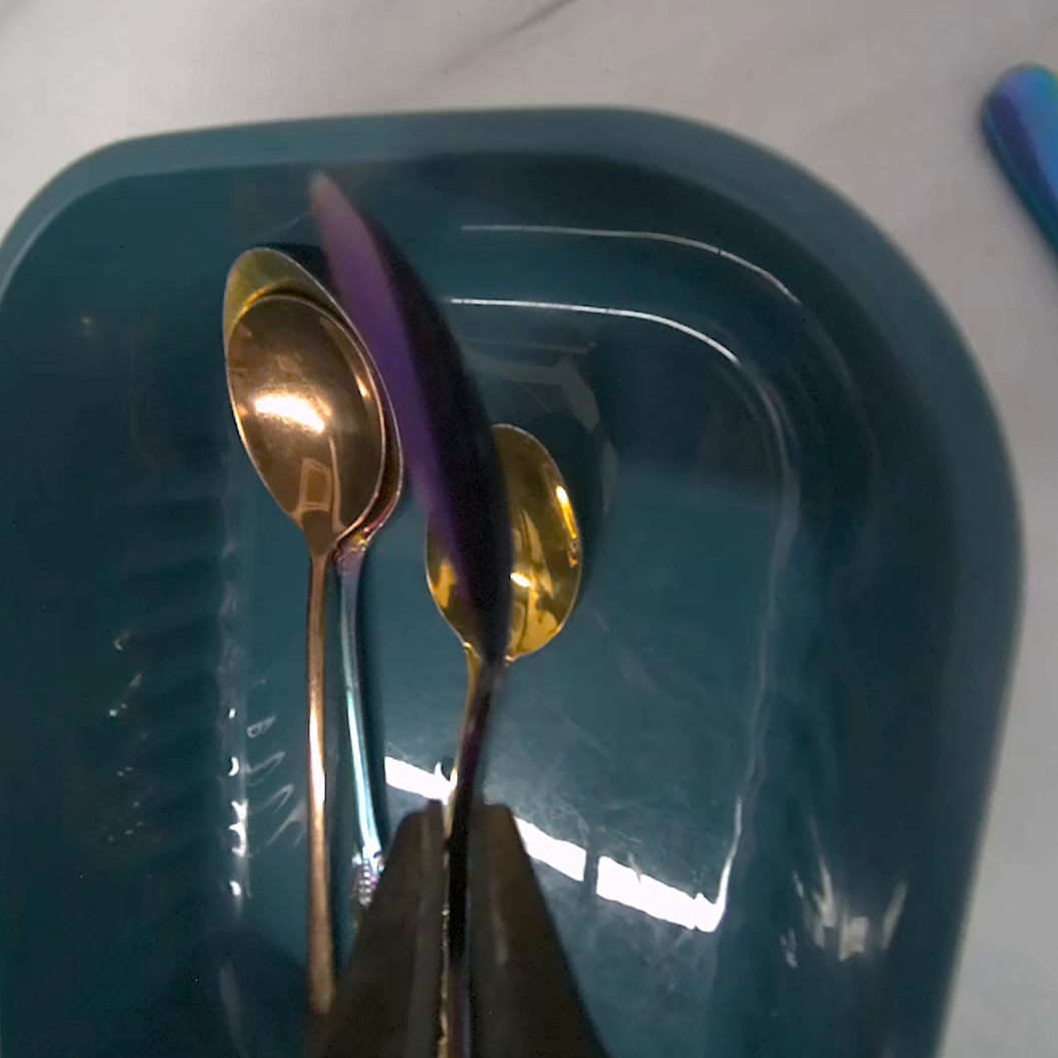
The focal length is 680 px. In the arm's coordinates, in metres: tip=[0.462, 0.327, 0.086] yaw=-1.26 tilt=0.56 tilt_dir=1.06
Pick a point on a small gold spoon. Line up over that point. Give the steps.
Small gold spoon: pixel (543, 537)
Spot straight below the gripper: (567, 684)
Offset right in the image ≈ -0.001 m
Offset up in the image ≈ 0.034 m
Image right, in the arm's axes = (cos(yaw), sin(yaw)) = (cos(-1.26), sin(-1.26)) = (0.306, -0.952)
Image up, in the arm's axes = (-sin(yaw), cos(yaw)) = (0.952, 0.306)
Move = offset right × image right + offset up × image up = -0.001 × (0.306, -0.952) + 0.034 × (0.952, 0.306) = (0.032, 0.011) m
Goal = tip + move = (0.462, 0.327) + (0.032, 0.011) = (0.494, 0.338) m
Distance to move = √(0.032² + 0.011²) = 0.034 m
Lined up to begin with (within 0.02 m)? 0.034 ≥ 0.02, so no
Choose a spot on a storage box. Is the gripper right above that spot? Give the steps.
Storage box: pixel (38, 587)
Spot straight below the gripper: (567, 684)
Offset right in the image ≈ -0.100 m
Offset up in the image ≈ 0.022 m
Image right, in the arm's axes = (cos(yaw), sin(yaw)) = (cos(-1.26), sin(-1.26)) = (0.306, -0.952)
Image up, in the arm's axes = (-sin(yaw), cos(yaw)) = (0.952, 0.306)
Move = offset right × image right + offset up × image up = -0.100 × (0.306, -0.952) + 0.022 × (0.952, 0.306) = (-0.010, 0.102) m
Goal = tip + move = (0.462, 0.327) + (-0.010, 0.102) = (0.452, 0.429) m
Distance to move = √((-0.010)² + 0.102²) = 0.102 m
Lined up (within 0.02 m)? 0.102 ≥ 0.02, so no
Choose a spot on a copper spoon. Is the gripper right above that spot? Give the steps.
Copper spoon: pixel (297, 412)
Spot straight below the gripper: (567, 684)
Offset right in the image ≈ -0.051 m
Offset up in the image ≈ 0.057 m
Image right, in the arm's axes = (cos(yaw), sin(yaw)) = (cos(-1.26), sin(-1.26)) = (0.306, -0.952)
Image up, in the arm's axes = (-sin(yaw), cos(yaw)) = (0.952, 0.306)
Move = offset right × image right + offset up × image up = -0.051 × (0.306, -0.952) + 0.057 × (0.952, 0.306) = (0.039, 0.066) m
Goal = tip + move = (0.462, 0.327) + (0.039, 0.066) = (0.501, 0.393) m
Distance to move = √(0.039² + 0.066²) = 0.077 m
Lined up (within 0.02 m)? 0.077 ≥ 0.02, so no
